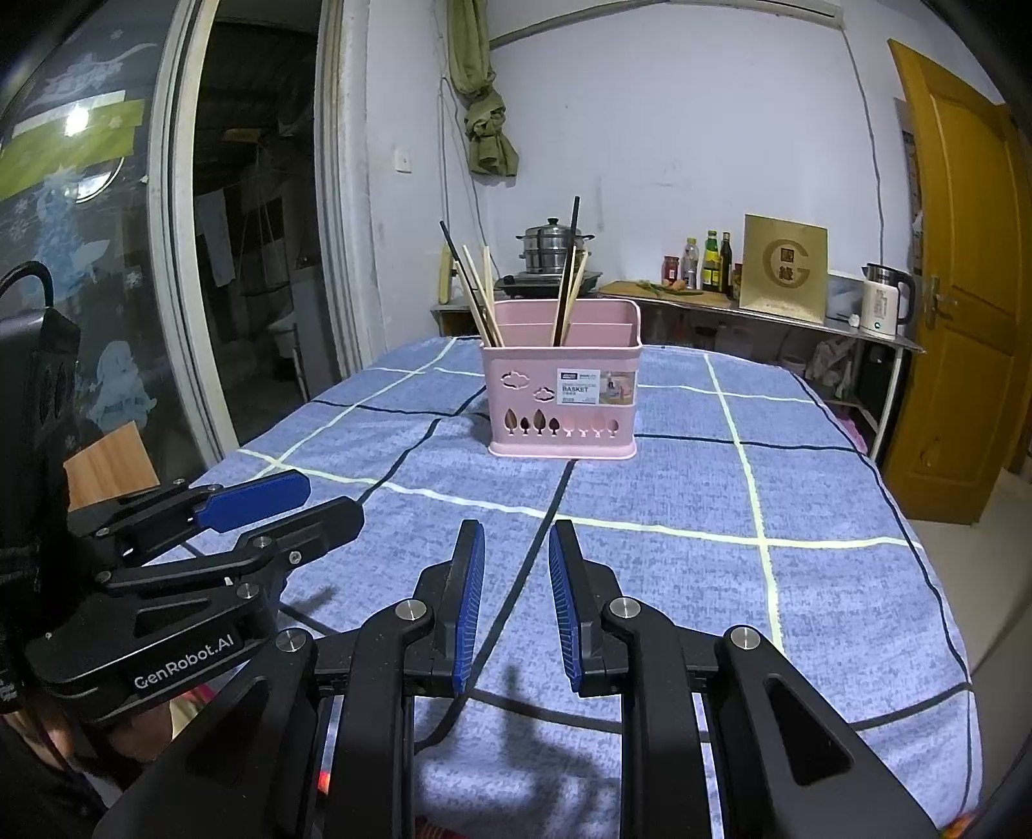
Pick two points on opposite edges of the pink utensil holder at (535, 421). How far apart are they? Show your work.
True span: about 13.7 cm
Edge pixels: (485, 377), (636, 379)
Apparent span = sqrt((636 - 485)^2 + (379 - 377)^2) = 151 px
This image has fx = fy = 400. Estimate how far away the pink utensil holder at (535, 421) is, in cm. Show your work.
Depth = focal length * true span / apparent span = 400 * 13.7 / 151 = 36.3 cm
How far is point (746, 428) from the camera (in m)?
0.405
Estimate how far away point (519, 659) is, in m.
0.192
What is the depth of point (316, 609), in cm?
22.3
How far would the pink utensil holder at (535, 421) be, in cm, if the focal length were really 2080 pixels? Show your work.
Depth = focal length * true span / apparent span = 2080 * 13.7 / 151 = 188.7 cm
